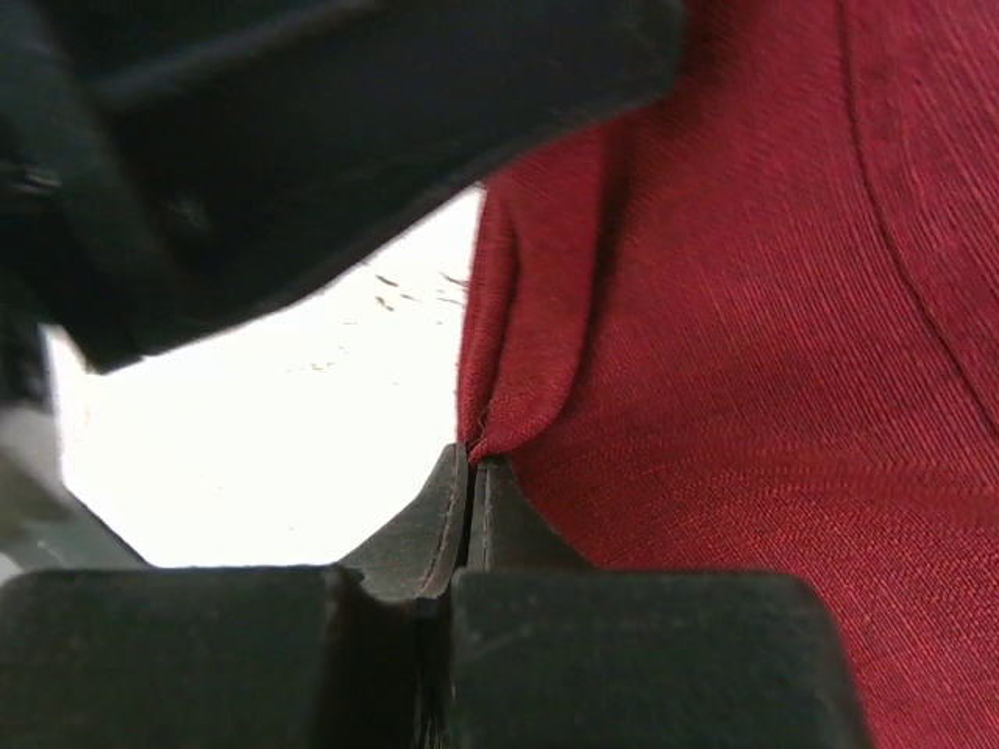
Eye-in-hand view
Operator question: is the cloth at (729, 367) on the right of the gripper? (Y/N)
Y

